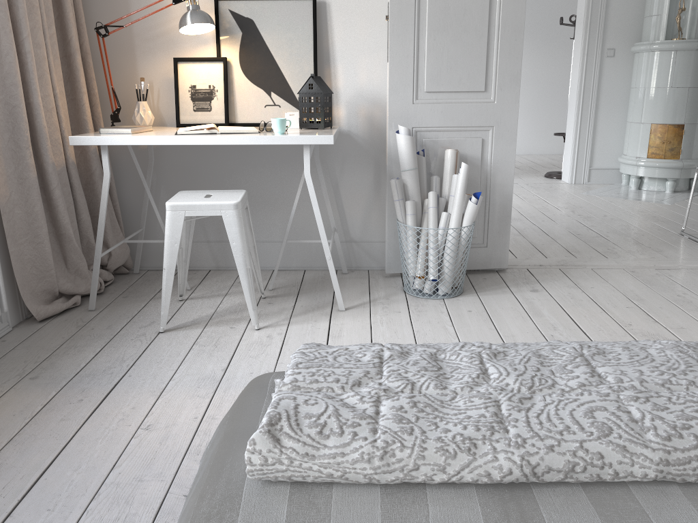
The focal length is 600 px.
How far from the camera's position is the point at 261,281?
2.85 m

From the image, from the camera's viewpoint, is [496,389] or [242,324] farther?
[242,324]

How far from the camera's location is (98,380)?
208 cm

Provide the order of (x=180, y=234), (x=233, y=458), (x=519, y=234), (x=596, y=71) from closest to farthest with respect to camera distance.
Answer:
(x=233, y=458) → (x=180, y=234) → (x=519, y=234) → (x=596, y=71)

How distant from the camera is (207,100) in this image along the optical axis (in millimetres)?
2982

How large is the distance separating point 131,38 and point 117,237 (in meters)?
1.00

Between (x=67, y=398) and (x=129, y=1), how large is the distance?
201 cm

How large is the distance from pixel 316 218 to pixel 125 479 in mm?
1353

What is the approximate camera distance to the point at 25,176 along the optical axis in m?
2.46

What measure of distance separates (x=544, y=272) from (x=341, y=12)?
5.59 ft

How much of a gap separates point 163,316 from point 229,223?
0.47 metres

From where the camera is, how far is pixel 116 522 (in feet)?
4.57

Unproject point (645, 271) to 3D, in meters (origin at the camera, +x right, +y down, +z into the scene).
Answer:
(1.60, 0.06, 3.26)

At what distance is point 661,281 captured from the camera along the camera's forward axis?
3091mm

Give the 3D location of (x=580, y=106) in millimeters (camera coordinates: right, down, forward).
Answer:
(2290, -1514, 5982)

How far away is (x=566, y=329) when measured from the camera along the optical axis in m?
2.49

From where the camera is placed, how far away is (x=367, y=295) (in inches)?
114

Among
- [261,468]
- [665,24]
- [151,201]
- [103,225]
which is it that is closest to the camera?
[261,468]

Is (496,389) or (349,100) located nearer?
(496,389)

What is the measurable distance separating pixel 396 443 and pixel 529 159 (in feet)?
26.6

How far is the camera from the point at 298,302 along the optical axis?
2815 mm

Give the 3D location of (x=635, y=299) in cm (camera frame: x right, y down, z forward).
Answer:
(134, 19, 283)
